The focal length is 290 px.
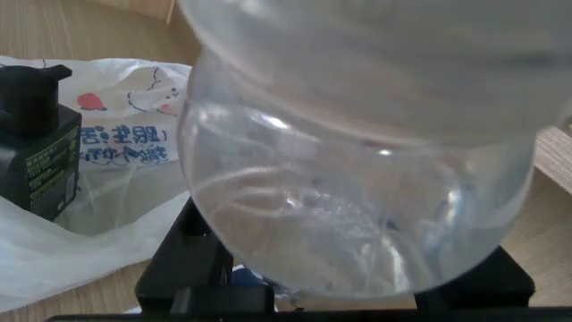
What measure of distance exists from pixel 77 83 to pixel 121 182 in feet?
0.379

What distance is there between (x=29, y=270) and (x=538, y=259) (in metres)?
0.470

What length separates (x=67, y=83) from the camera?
302 millimetres

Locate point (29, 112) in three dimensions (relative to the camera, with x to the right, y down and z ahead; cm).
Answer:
(-16.2, -3.0, 18.4)

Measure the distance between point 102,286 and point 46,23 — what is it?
435mm

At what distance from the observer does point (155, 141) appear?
1.198ft

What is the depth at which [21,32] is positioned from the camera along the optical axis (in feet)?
1.320

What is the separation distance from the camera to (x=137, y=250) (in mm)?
227

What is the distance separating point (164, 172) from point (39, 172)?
142 mm

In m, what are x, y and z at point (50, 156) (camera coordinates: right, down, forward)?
(-0.171, -0.001, 0.211)

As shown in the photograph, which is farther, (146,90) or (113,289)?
(146,90)

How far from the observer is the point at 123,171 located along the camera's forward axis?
31.8 centimetres

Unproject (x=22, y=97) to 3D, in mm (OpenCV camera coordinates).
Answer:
(-162, -38, 179)

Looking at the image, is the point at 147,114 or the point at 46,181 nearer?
the point at 46,181

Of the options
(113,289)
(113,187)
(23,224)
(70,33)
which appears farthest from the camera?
(70,33)

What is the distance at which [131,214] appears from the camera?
28.8 centimetres

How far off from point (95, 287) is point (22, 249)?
0.231 feet

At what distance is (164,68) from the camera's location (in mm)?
353

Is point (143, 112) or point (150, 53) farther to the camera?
point (150, 53)

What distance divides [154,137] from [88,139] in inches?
2.94

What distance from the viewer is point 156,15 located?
24.92 inches

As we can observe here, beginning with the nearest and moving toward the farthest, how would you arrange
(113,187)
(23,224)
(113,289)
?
(23,224) → (113,289) → (113,187)

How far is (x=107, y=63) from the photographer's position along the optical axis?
1.113ft
